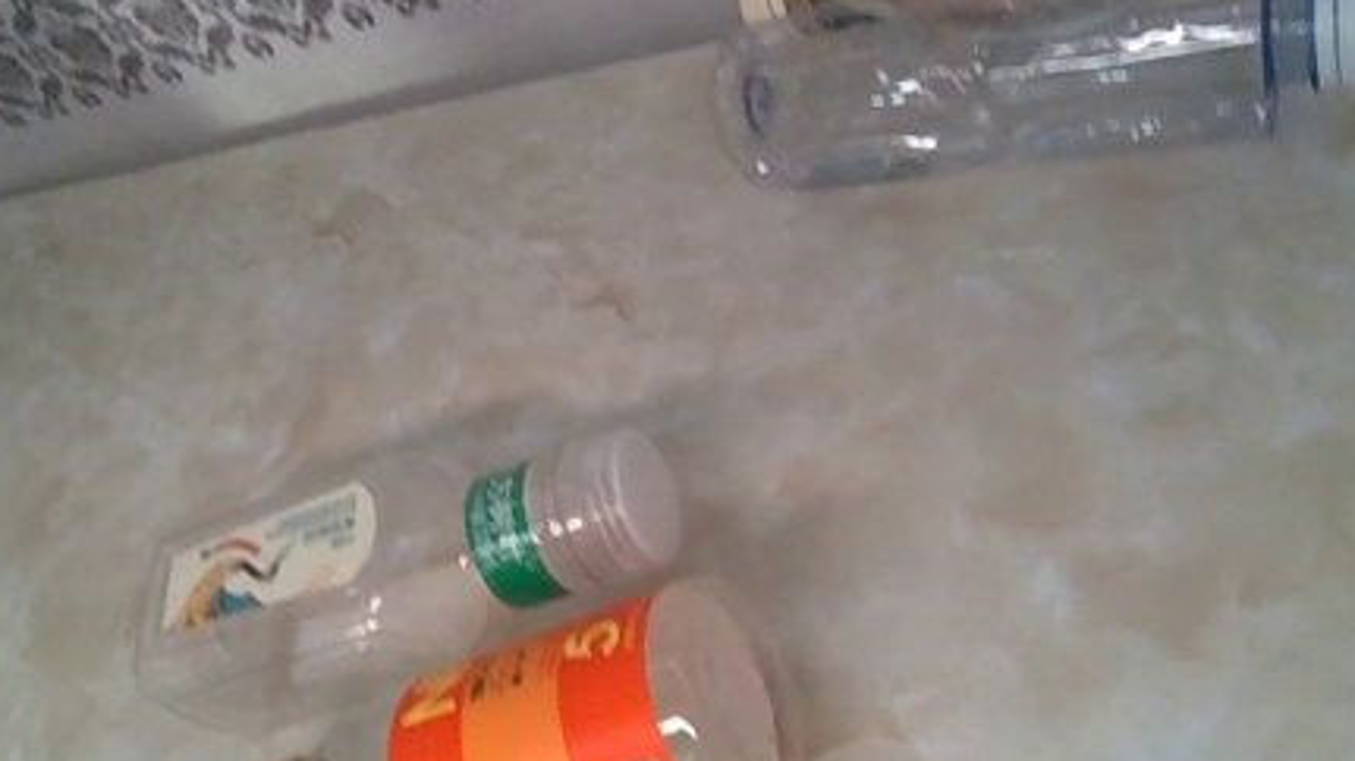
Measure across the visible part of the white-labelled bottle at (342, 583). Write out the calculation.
True span ≈ 16.5 cm
Endpoints: (139, 669), (658, 452)
Span in pixels = √((658 − 139)² + (669 − 452)²) = 563 px
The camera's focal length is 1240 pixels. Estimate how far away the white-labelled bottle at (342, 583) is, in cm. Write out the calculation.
Distance from the camera = focal length × true span ÷ span in pixels = 1240 × 16.5 ÷ 563 = 36.3 cm
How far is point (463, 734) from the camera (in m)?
0.289
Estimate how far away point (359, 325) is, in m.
0.481
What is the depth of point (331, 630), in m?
0.338
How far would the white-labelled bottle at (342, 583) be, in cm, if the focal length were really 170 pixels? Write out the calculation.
Distance from the camera = focal length × true span ÷ span in pixels = 170 × 16.5 ÷ 563 = 5.0 cm
